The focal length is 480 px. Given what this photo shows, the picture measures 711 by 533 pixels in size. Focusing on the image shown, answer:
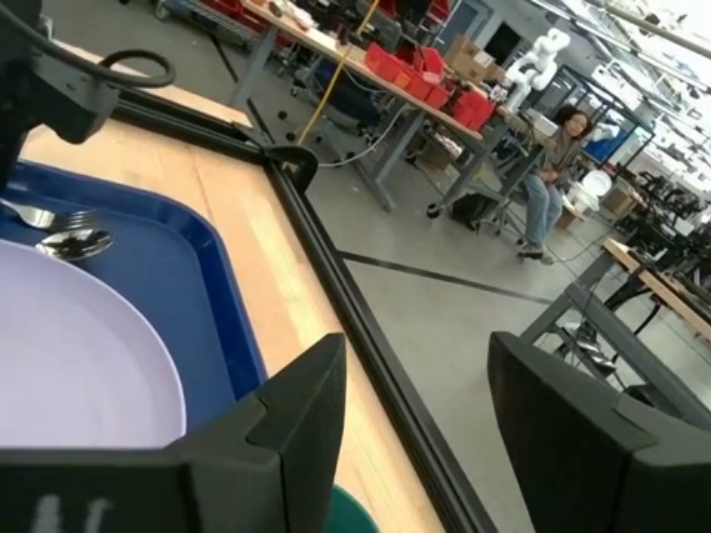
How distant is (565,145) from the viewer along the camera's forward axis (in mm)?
3555

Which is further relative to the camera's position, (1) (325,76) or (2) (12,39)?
(1) (325,76)

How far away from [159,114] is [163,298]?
31.9cm

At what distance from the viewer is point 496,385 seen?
0.098m

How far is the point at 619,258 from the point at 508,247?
2.021 m

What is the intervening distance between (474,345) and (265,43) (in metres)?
2.074

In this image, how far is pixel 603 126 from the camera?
4.722 meters

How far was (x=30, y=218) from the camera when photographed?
1.273 feet

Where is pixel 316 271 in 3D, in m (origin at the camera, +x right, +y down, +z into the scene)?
(-0.046, 0.006, 0.570)

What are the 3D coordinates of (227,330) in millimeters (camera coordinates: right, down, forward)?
(-108, 55, 407)

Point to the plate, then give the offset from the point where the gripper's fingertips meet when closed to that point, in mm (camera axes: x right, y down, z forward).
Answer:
(14, 356), offset (-219, 35, 181)

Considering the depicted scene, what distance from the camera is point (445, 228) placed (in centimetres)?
378.9

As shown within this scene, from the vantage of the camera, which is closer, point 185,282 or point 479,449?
point 185,282

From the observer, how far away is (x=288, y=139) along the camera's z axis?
128.84 inches

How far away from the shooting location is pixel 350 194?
3.259 metres

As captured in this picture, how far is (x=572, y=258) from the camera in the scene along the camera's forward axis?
15.470ft

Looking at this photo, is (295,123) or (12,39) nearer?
(12,39)

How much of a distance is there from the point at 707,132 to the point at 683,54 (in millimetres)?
776
